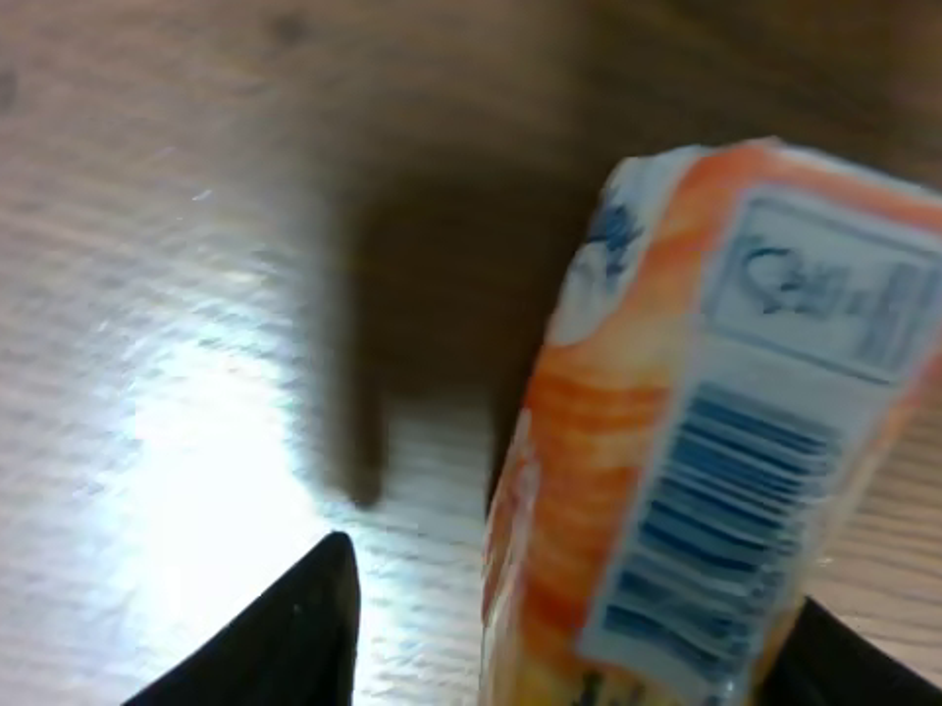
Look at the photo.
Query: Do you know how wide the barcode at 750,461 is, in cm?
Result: 1.3 cm.
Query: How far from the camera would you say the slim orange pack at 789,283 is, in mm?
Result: 52 mm.
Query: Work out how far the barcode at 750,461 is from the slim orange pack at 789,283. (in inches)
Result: 0.6 in.
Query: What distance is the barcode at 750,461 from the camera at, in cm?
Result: 5.4 cm.
